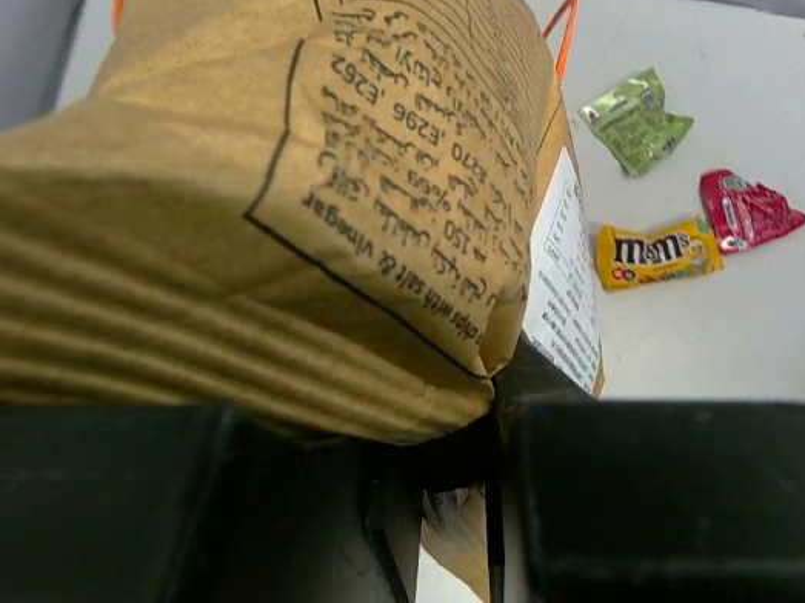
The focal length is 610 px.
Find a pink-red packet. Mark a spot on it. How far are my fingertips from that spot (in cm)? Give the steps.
Where the fingertips would meet: at (459, 307), depth ≈ 14.9 cm
Pink-red packet: at (750, 214), depth ≈ 60.4 cm
Forward = object depth − fingertip depth = 60.4 − 14.9 = 45.5 cm
Right of the fingertips ≈ 27.6 cm
Down from the fingertips ≈ -4.2 cm
Distance = √(forward² + right² + down²) = √(45.5² + 27.6² + (-4.2)²) = 53.4 cm
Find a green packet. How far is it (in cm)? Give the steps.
Position in the image: (631, 122)
Opposite edges: (607, 145), (664, 101)
Apparent size = √((664 − 607)² + (145 − 101)²) = 72 px
Physical size ≈ 7.4 cm
Distance = focal length × physical size / apparent size = 610 × 7.4 / 72 = 62.7 cm
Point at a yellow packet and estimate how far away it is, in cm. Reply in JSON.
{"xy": [682, 249], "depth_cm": 57.6}
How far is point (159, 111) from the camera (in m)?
0.06
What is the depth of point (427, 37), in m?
0.09
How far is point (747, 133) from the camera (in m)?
0.65
